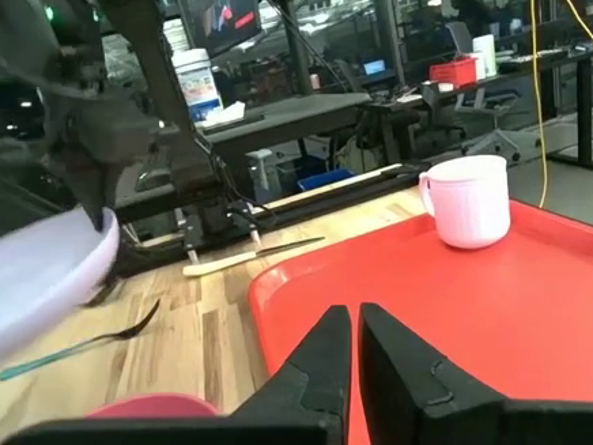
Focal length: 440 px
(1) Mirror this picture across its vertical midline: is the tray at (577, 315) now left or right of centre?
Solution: Left
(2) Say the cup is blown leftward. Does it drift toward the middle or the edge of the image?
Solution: The middle
